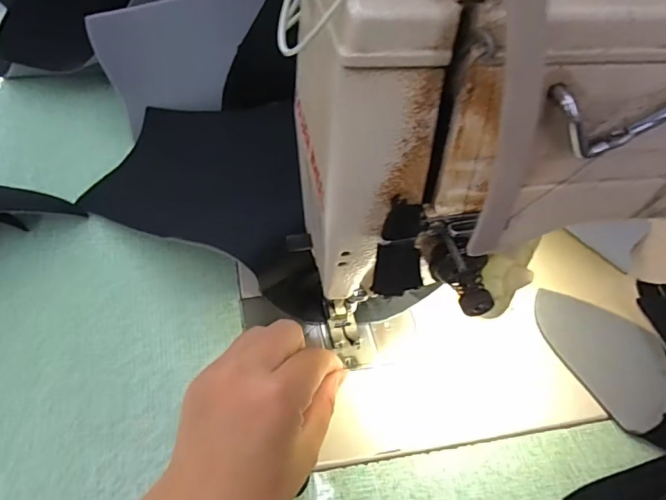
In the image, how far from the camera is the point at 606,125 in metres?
0.173

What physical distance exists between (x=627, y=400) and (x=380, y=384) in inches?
5.98

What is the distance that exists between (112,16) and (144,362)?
0.261 m

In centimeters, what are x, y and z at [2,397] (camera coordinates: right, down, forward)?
(-19.8, 8.8, 28.0)

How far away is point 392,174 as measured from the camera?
0.571 ft

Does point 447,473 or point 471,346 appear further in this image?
point 471,346

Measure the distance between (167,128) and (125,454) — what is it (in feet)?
0.837

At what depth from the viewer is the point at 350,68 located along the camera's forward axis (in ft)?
0.485

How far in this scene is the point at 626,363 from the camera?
32.8cm

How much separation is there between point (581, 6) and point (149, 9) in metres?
0.322

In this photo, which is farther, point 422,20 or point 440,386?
point 440,386

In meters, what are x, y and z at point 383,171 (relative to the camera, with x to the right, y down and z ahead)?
(0.017, -0.028, 0.173)

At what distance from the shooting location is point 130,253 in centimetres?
34.8

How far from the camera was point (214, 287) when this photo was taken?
0.339 m

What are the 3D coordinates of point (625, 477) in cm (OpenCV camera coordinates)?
(16.5, 12.8, 28.8)

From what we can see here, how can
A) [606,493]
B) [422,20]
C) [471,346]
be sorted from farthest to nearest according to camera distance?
1. [471,346]
2. [606,493]
3. [422,20]

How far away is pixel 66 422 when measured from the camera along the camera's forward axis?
0.908 ft

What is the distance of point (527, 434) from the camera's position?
0.301m

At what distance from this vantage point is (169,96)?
1.305 ft

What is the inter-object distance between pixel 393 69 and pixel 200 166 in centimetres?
27.0

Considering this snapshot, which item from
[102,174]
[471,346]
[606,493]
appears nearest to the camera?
[606,493]

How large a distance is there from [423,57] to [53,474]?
28.0 cm
